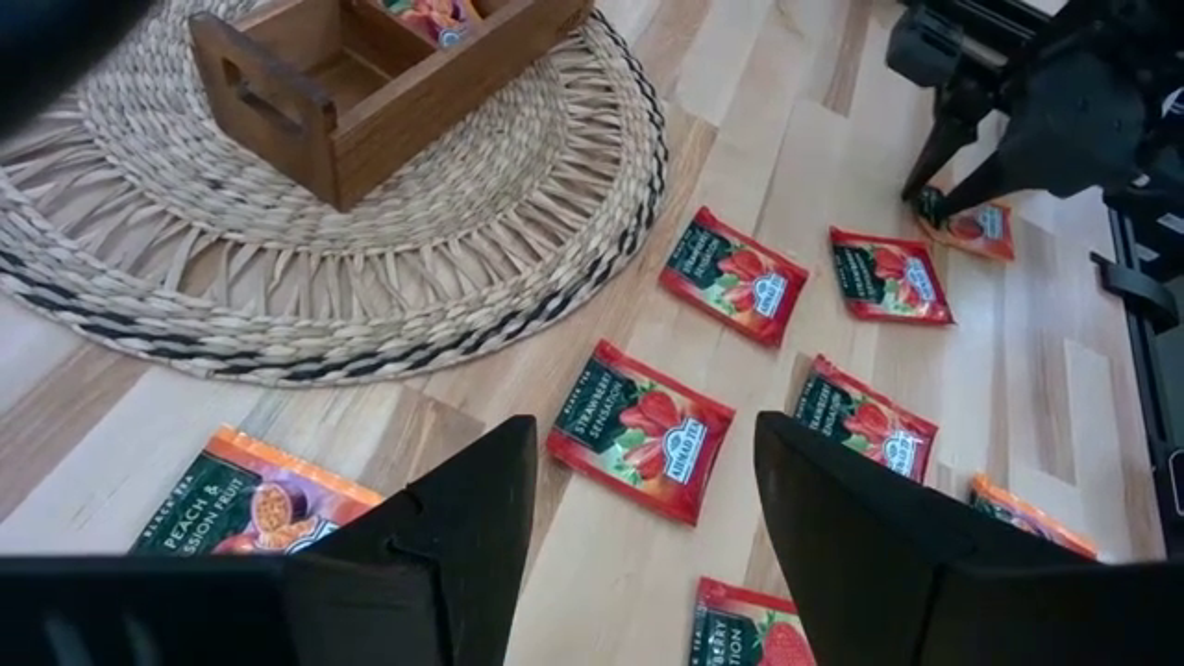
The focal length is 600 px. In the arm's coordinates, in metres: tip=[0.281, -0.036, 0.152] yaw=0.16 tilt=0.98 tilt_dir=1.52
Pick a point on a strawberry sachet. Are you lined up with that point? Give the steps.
Strawberry sachet: at (637, 430)
Going straight down, the gripper lands at: (502, 600)
Error right in the picture: about 0.054 m
Error up in the picture: about 0.075 m
Picture right, in the arm's axes = (cos(yaw), sin(yaw)) = (cos(0.16), sin(0.16)) = (0.987, 0.159)
Picture up, in the arm's axes = (-sin(yaw), cos(yaw)) = (-0.159, 0.987)
Move = error right * picture right + error up * picture up = 0.054 * (0.987, 0.159) + 0.075 * (-0.159, 0.987) = (0.041, 0.083) m
Goal = tip + move = (0.281, -0.036) + (0.041, 0.083) = (0.322, 0.047) m
Distance to move = sqrt(0.041^2 + 0.083^2) = 0.093 m
Lined up (within 0.02 m)? 0.093 >= 0.02, so no
